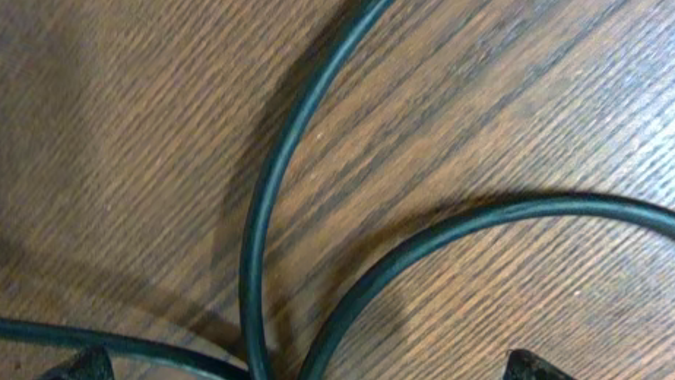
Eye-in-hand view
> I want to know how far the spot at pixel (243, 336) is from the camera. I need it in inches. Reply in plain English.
It's 5.1 inches away.
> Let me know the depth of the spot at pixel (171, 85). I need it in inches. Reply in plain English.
About 4.8 inches.
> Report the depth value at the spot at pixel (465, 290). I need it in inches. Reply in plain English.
The depth is 4.8 inches.
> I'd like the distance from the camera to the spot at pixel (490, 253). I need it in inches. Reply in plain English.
Roughly 4.7 inches.
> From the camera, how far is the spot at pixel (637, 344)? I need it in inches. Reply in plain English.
Somewhere near 4.7 inches.
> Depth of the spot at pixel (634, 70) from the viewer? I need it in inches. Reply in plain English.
It's roughly 4.4 inches from the lens.
